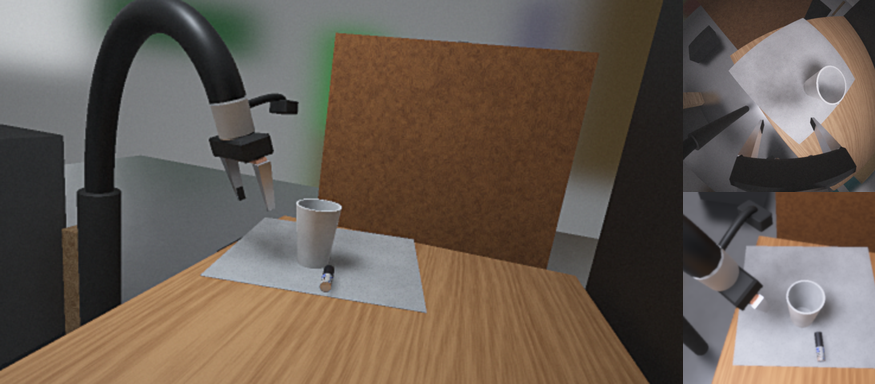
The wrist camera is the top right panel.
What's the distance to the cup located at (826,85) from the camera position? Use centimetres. 21.2 cm
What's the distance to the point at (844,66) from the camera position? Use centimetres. 25.6 cm
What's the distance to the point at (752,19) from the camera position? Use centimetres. 36.8 cm
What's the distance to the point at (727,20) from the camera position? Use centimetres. 27.4 cm
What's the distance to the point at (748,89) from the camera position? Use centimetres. 24.3 cm
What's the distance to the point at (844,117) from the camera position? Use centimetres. 26.6 cm
